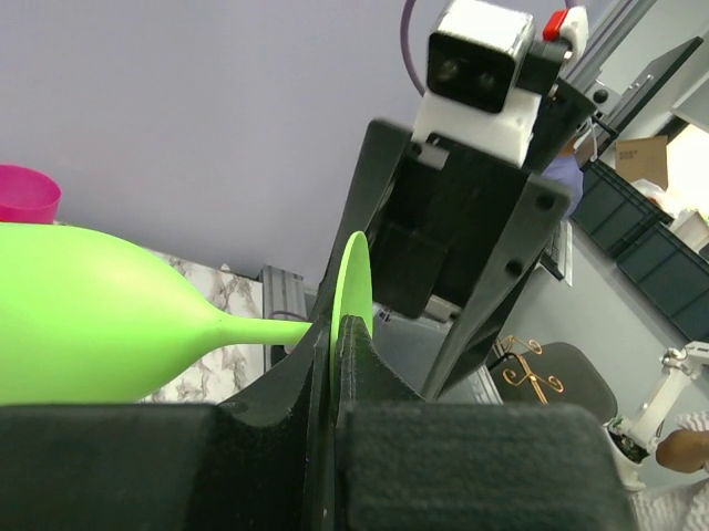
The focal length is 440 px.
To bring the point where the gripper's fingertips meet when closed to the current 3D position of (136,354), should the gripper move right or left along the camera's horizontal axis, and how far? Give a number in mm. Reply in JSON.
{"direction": "left", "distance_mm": 67}

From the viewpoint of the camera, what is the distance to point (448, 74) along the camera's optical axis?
201 mm

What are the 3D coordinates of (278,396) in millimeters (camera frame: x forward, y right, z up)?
(80, -15, -23)

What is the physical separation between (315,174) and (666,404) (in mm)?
831

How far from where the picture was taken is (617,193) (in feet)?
7.978

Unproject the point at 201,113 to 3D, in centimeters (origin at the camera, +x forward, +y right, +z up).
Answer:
(67.1, -24.5, 24.6)

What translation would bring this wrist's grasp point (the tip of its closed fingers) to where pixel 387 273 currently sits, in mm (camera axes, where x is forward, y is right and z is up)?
(95, 23, 17)

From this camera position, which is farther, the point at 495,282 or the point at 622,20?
the point at 622,20

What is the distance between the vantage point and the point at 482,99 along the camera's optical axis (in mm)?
204

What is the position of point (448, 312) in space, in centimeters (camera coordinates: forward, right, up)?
(24.5, 5.0, -2.3)

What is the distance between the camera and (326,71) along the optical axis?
0.660 meters

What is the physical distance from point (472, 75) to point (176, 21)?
1.813 ft

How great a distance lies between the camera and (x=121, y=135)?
0.671 metres

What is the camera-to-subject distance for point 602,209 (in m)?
2.485

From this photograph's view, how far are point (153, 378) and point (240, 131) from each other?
0.620m

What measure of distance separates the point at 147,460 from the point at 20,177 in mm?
642

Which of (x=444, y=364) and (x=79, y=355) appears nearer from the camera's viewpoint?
(x=79, y=355)

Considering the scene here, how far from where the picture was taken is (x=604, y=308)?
2.347 metres

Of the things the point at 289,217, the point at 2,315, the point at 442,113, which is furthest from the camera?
the point at 289,217

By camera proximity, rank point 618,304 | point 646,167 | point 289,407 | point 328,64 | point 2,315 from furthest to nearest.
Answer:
1. point 646,167
2. point 618,304
3. point 328,64
4. point 2,315
5. point 289,407

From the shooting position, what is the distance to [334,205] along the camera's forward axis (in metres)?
0.824

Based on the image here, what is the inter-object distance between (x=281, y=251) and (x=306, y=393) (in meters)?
0.808

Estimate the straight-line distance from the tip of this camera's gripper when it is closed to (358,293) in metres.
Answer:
0.024

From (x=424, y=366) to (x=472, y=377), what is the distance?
16.5cm

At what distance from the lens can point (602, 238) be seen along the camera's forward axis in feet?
7.974

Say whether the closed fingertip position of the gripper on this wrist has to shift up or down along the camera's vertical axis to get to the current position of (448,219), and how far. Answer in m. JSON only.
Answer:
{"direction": "up", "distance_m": 0.045}

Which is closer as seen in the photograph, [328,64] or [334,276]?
[334,276]
